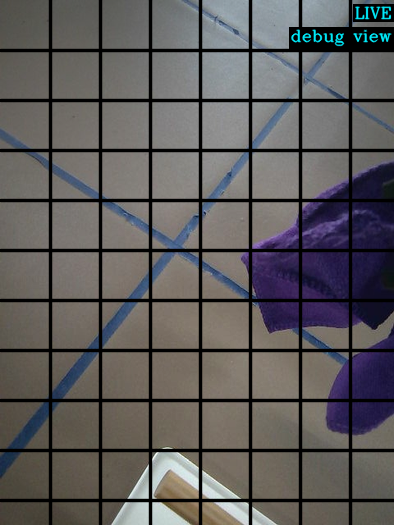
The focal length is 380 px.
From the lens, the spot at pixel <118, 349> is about 33.2 cm away.
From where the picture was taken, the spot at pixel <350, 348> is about 39.2 cm away.
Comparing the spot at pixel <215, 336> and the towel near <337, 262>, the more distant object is the spot at pixel <215, 336>.
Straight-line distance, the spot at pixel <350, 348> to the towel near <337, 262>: 27.6 cm.
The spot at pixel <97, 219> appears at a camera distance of 38.7 cm.
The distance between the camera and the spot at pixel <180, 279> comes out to 37.9 cm.
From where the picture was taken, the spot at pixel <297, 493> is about 31.5 cm away.
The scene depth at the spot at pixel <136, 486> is 28.7 cm.
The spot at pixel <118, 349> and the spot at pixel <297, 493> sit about 19.1 cm from each other.
